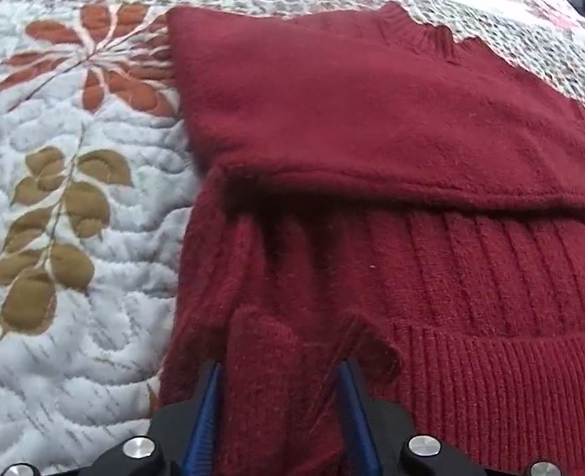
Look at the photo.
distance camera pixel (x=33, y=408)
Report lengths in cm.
10.7 centimeters
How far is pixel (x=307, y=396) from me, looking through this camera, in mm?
129 millimeters
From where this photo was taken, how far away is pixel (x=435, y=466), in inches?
2.7 inches
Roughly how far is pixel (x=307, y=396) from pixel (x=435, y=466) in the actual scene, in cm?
6.7 centimeters
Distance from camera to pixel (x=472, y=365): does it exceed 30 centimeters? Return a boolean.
false
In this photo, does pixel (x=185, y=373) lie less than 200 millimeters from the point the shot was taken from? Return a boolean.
true
